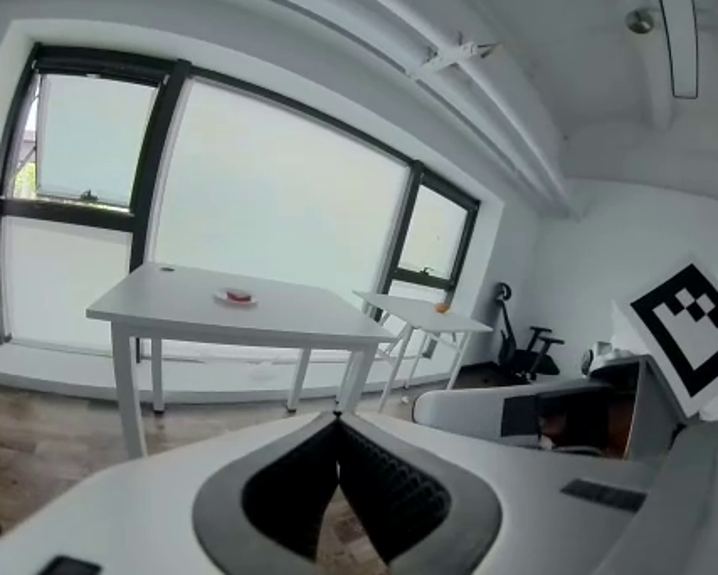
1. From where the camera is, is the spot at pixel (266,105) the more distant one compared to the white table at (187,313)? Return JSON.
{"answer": true}
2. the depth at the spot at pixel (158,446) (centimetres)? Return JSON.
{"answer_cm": 83.1}
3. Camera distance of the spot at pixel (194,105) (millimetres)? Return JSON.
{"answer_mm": 1027}
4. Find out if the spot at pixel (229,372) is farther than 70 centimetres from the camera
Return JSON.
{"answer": true}
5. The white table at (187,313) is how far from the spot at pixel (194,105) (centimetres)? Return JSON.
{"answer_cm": 124.0}
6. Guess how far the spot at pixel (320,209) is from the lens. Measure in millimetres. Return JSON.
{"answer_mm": 1598}
